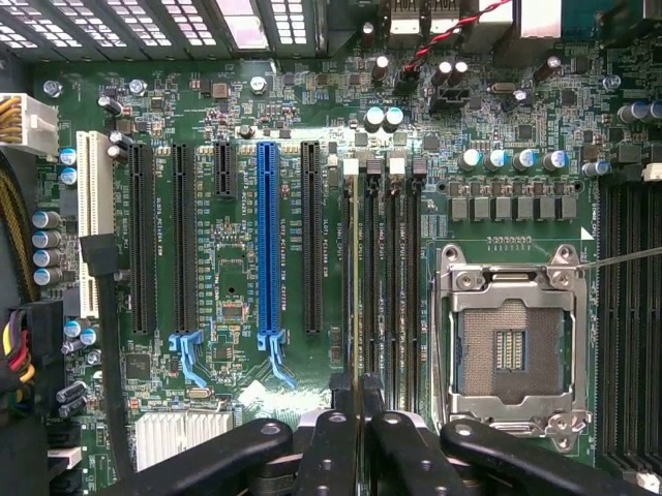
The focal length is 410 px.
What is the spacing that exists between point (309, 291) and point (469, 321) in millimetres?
78

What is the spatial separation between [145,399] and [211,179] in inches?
4.50

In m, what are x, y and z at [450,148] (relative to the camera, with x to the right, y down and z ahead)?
(0.058, -0.051, 0.197)

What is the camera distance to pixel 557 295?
194 millimetres

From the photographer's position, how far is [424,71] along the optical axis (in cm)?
19.6

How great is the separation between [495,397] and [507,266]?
6.4 cm

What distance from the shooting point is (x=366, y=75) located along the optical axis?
0.197 m

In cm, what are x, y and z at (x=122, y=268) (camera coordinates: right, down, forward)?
(-10.2, 0.7, 19.9)

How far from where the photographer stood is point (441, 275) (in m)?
0.197

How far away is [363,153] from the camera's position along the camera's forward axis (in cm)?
19.6

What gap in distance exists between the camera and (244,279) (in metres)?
0.199

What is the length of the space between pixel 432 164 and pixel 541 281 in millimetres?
77

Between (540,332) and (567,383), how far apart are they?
0.029 m

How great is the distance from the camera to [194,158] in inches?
7.79

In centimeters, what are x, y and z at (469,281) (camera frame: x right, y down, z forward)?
(6.7, 1.4, 19.5)

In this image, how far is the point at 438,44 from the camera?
0.621 feet

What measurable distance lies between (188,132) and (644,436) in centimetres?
26.8

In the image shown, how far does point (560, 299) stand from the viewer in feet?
0.637
